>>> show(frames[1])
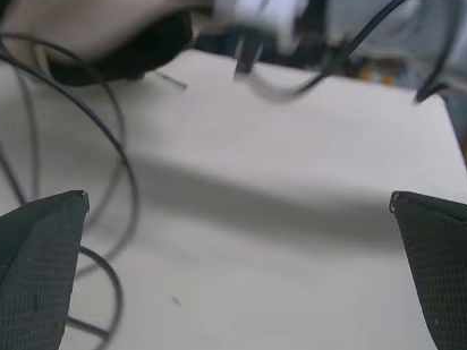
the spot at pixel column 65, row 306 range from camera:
84 millimetres.
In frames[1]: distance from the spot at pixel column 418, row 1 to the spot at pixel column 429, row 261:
279 millimetres.
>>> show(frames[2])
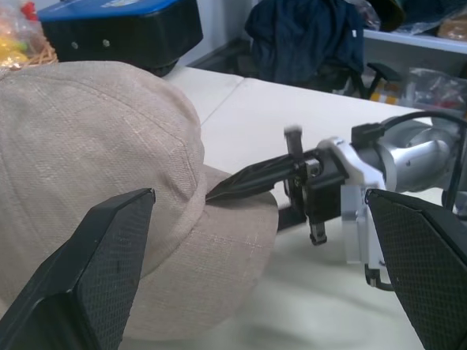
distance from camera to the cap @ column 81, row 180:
136 millimetres.
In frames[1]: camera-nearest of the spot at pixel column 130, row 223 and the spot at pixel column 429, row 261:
The spot at pixel column 429, row 261.
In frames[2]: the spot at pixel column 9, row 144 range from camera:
134 millimetres.
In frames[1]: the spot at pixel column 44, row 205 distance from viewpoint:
85 millimetres.
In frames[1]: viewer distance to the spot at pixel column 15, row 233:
71 millimetres.
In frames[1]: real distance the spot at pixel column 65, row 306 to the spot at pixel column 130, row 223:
301 millimetres.
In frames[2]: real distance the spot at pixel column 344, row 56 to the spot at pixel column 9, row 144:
1164 millimetres.
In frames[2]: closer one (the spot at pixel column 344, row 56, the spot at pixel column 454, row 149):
The spot at pixel column 454, row 149.
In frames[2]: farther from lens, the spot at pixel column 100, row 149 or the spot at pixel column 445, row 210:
The spot at pixel column 100, row 149.
